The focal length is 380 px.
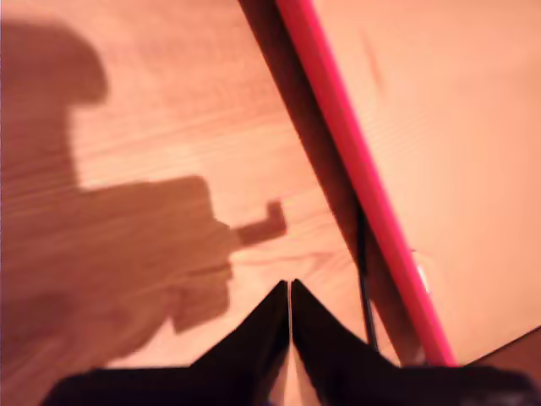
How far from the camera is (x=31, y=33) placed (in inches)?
5.97

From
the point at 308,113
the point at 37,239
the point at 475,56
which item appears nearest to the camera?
the point at 37,239

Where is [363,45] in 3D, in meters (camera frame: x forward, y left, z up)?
(0.250, -0.054, 0.108)

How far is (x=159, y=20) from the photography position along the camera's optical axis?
179 mm

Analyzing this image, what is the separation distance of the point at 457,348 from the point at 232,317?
19.4cm

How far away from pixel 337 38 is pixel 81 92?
15.2 centimetres

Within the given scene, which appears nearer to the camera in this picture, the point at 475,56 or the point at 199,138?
the point at 199,138

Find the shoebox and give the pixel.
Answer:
(363, 177)

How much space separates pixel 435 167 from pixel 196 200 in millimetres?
191

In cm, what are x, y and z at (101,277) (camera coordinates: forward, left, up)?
(16.1, 7.5, -2.8)

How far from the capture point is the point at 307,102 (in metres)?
0.225

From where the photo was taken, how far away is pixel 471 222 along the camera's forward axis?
0.311 m

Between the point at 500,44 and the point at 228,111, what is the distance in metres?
0.287

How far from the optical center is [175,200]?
0.180 metres

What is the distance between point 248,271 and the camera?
20.1cm

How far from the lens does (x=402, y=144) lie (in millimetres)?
270

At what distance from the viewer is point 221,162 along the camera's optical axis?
0.194 m

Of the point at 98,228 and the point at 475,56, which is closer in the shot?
the point at 98,228
